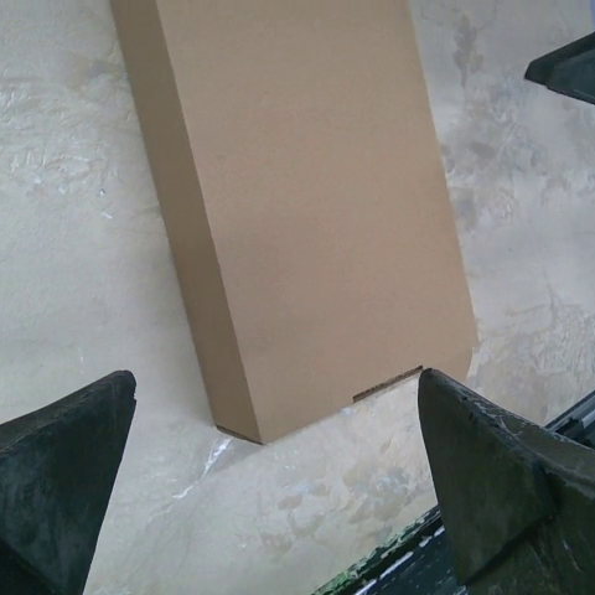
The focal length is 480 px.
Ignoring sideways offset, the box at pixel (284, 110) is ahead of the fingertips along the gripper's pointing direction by seventeen centimetres.
